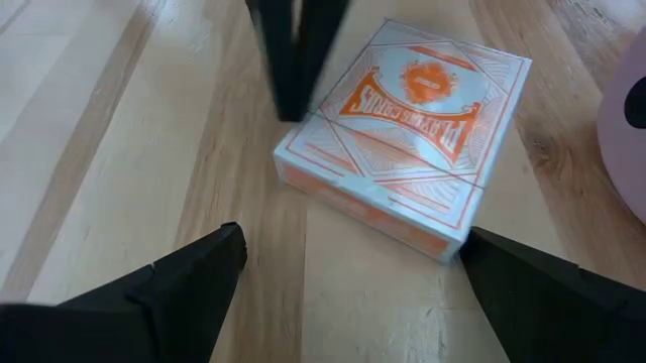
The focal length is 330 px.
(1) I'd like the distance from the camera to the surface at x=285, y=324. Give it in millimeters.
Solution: 102 mm
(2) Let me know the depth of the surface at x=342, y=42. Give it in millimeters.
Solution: 171 mm
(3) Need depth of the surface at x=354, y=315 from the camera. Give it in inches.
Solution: 4.1 in
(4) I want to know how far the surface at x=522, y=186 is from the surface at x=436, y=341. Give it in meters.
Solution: 0.068 m
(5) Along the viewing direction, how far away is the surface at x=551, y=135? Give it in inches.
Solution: 5.4 in
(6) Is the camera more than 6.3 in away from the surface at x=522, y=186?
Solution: No
